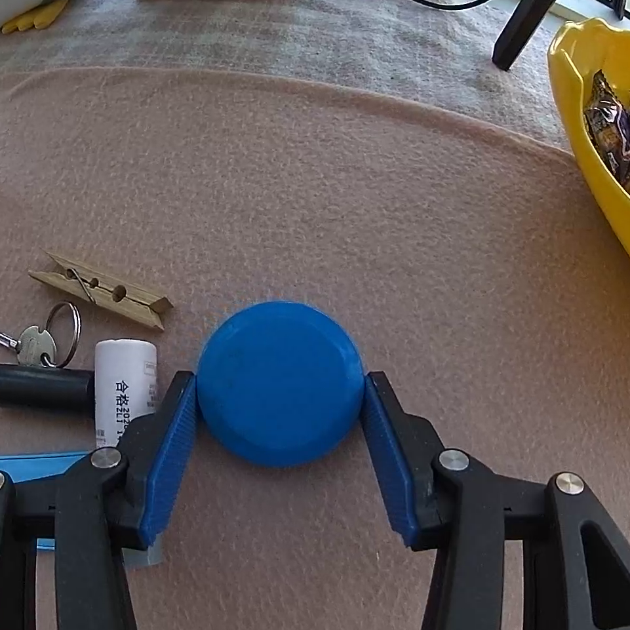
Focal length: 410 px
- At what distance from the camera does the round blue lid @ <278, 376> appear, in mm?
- 111 mm
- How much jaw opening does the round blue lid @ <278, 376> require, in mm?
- 47 mm
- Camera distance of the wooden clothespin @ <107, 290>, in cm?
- 12.9 cm
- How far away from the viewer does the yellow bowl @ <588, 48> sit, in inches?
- 5.5 in
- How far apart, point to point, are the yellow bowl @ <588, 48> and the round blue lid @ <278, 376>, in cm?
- 22.0 cm
